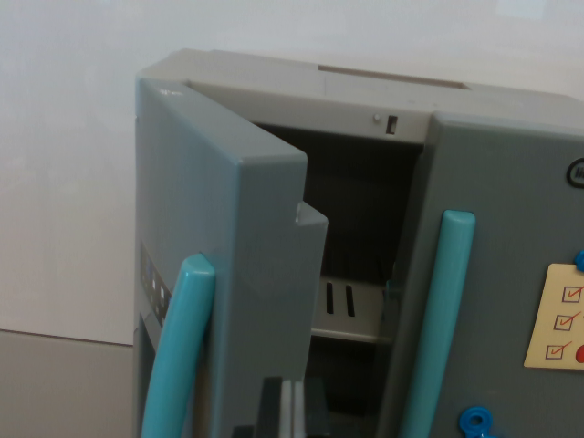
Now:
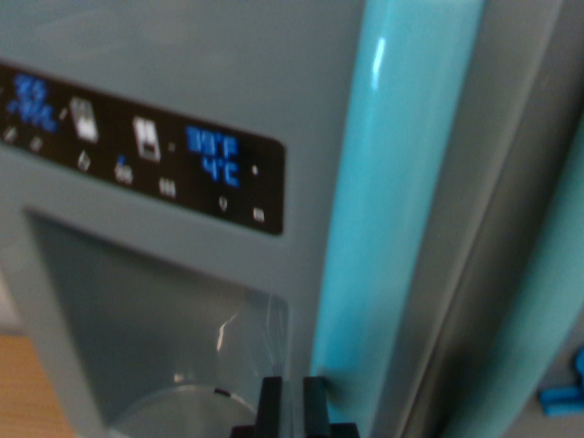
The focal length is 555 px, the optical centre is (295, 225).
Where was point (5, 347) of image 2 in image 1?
out of view
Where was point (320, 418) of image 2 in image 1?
on the gripper
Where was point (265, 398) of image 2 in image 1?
on the gripper
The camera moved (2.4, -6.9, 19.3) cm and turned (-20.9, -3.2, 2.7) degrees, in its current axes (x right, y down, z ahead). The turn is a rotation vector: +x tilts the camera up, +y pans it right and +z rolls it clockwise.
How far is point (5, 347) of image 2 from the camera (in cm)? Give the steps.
In image 1: out of view, so can't triangulate
Depth ~ 53.9 cm
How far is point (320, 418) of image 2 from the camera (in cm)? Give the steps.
In image 1: it moves with the camera, so can't triangulate
Depth ~ 12.1 cm
